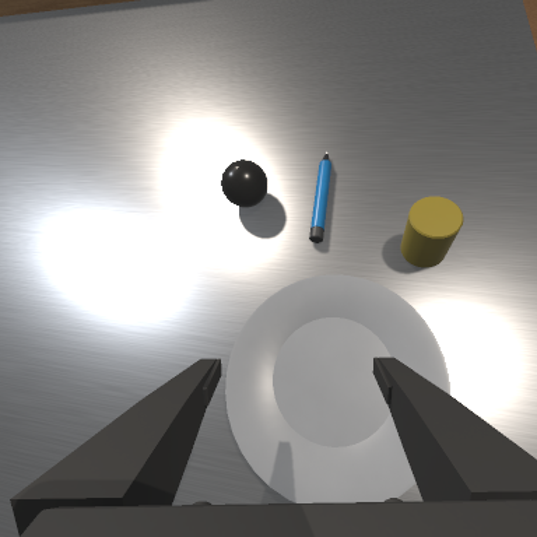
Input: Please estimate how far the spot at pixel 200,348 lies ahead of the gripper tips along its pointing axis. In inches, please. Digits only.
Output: 7.7
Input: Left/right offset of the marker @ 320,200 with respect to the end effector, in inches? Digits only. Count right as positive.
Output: 1.2
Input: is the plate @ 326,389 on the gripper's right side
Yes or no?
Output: yes
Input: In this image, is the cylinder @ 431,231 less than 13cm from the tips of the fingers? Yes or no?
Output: no
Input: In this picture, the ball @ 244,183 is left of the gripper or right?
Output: left
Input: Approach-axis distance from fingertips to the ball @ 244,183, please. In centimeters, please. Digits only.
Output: 26.6
